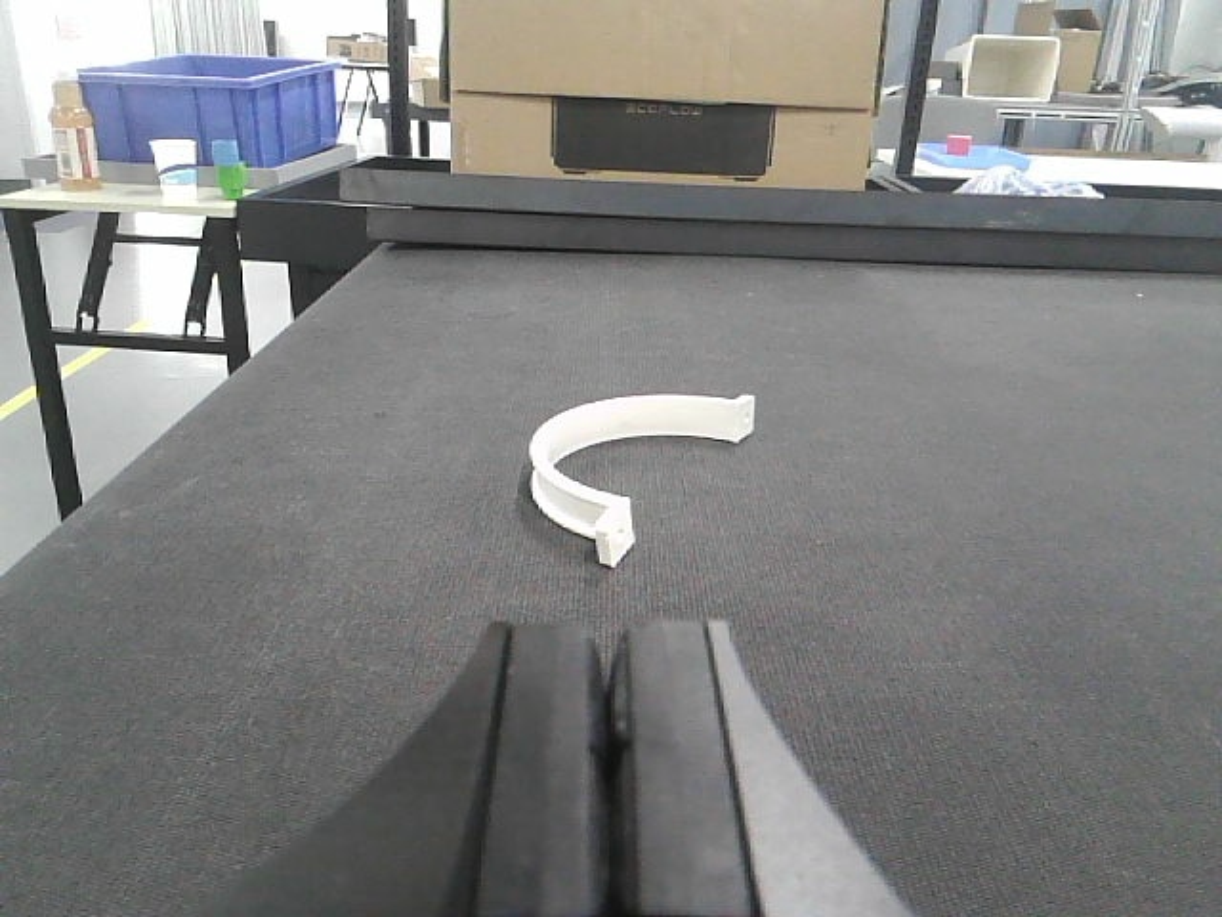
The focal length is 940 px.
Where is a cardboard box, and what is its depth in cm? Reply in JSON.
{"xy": [506, 134], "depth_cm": 105.5}
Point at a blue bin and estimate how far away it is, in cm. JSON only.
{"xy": [273, 104], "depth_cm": 169.2}
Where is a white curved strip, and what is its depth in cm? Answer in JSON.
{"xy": [596, 514], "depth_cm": 44.9}
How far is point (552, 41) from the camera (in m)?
1.023
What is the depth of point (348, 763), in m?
0.315
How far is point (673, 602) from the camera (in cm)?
41.1
